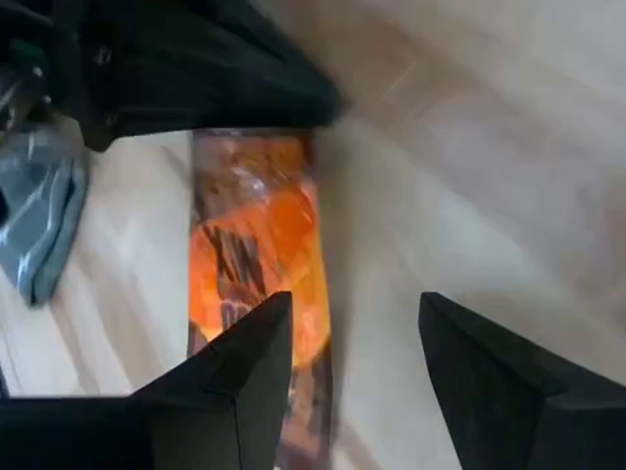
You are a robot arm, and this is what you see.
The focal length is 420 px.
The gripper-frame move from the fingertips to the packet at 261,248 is 0.031 meters to the left, 0.000 meters up and 0.040 meters forward.
